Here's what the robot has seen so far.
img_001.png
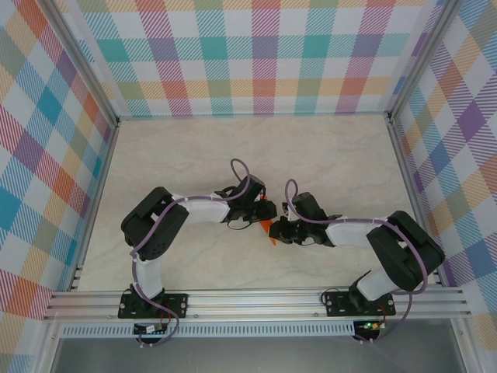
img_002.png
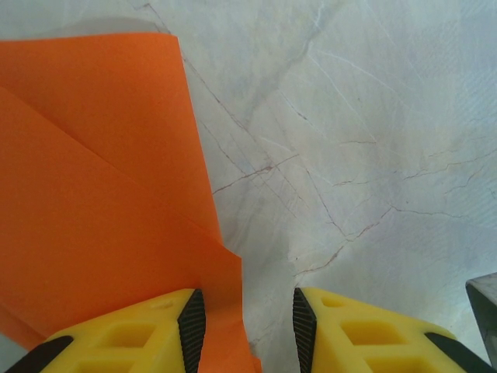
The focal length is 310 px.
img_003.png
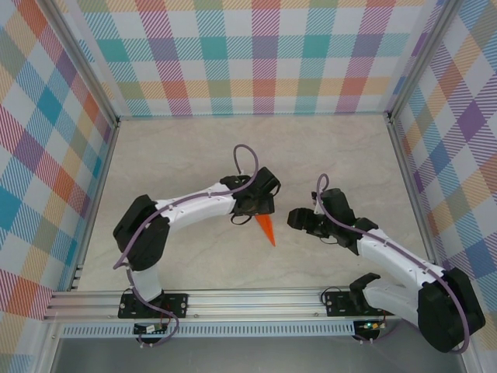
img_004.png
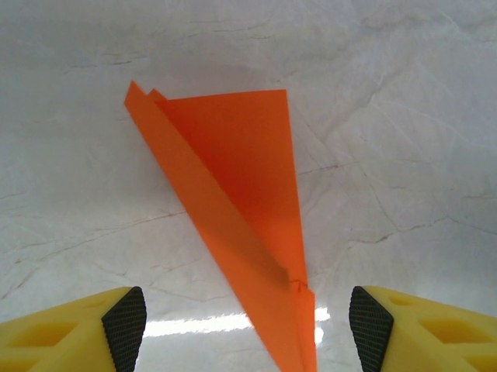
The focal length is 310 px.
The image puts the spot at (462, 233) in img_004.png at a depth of 7.6 inches.
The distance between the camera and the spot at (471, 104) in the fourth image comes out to 7.4 inches.
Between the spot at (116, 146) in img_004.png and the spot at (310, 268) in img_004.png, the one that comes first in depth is the spot at (116, 146) in img_004.png.
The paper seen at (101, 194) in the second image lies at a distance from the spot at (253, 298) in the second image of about 2.5 inches.
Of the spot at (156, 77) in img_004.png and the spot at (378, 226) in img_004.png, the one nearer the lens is the spot at (156, 77) in img_004.png.
